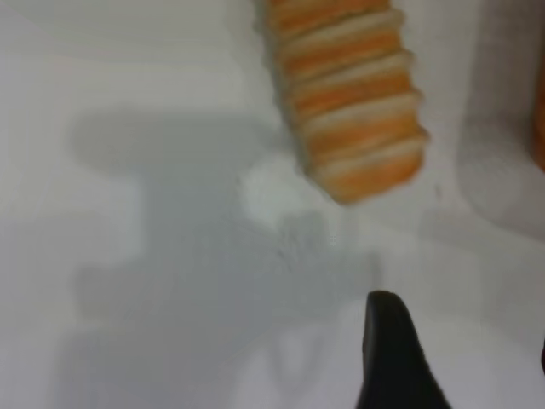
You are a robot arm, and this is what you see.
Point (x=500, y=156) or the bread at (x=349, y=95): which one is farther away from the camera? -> Point (x=500, y=156).
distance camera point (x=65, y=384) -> 25.2 centimeters.
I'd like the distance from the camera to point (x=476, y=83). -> 28.6 centimeters.
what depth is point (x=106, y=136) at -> 25.1 centimeters.
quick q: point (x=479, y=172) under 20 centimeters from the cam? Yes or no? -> No.
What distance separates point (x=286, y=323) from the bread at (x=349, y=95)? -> 12.0 centimeters.
